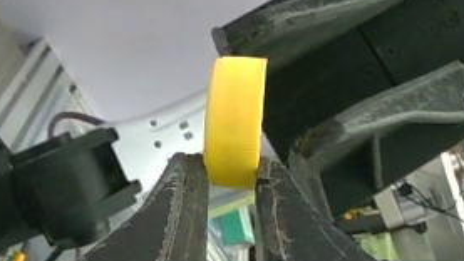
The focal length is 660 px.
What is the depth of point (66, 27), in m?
0.814
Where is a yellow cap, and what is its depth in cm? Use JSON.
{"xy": [233, 101], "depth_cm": 13.7}
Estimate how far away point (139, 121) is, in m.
0.541
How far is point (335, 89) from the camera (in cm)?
24.6
